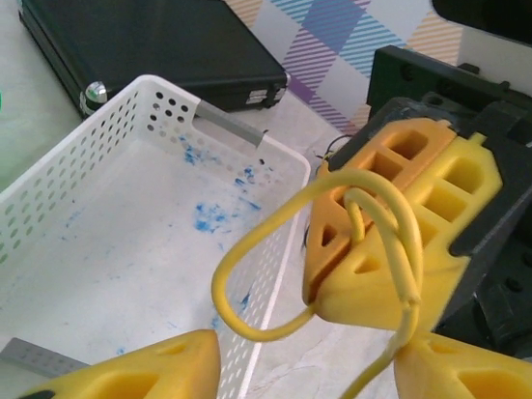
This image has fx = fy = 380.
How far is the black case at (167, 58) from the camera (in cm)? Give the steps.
Actual size ~ 31.2 cm
Edge pixels: (37, 43), (284, 72)
Size in pixels = sqrt((284 - 37)**2 + (72 - 43)**2) = 249 px
Distance from the camera = focal length * actual size / size in pixels = 380 * 31.2 / 249 = 47.6 cm
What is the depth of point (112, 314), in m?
0.325
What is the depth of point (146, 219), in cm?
39.4
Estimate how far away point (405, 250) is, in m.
0.086
